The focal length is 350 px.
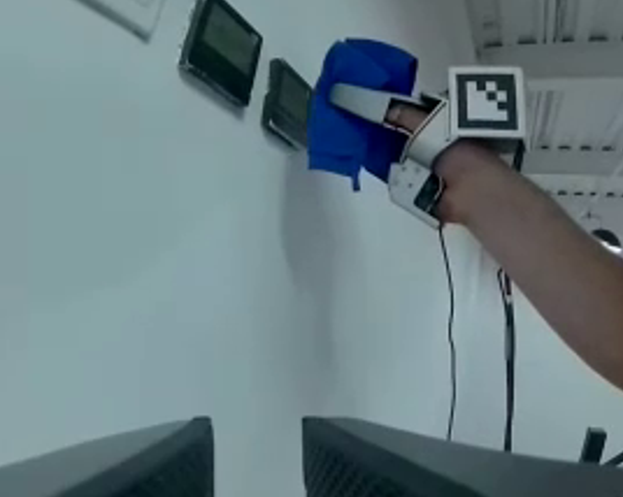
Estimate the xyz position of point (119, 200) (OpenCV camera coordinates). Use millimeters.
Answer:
(-135, -34, 223)

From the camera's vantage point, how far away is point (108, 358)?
0.218 metres

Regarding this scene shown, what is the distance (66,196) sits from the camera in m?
0.189

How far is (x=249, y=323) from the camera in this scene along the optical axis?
353 mm

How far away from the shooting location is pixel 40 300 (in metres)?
0.178

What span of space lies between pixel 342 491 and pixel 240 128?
31.3cm

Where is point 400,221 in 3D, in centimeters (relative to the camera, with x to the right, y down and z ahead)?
(19.4, -5.7, 75.8)

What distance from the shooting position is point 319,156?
0.351 meters

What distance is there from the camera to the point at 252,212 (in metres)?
0.349

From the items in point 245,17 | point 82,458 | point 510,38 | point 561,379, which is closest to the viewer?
point 82,458

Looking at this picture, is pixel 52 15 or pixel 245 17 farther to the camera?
pixel 245 17

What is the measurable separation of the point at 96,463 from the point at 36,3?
0.260 meters

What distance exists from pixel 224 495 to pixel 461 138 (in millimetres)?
429

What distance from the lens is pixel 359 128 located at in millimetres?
348

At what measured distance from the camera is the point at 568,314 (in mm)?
287

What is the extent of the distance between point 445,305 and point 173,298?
118.9 cm

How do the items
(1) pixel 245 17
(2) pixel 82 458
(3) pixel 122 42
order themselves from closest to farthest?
1. (2) pixel 82 458
2. (3) pixel 122 42
3. (1) pixel 245 17

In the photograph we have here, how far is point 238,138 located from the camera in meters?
0.326

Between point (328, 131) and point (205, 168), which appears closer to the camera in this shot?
point (205, 168)

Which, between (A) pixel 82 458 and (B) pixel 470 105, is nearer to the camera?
(A) pixel 82 458

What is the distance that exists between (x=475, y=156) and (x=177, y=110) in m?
0.260

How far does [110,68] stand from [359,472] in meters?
0.273

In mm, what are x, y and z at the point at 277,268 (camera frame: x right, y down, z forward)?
(-37, 22, 390)
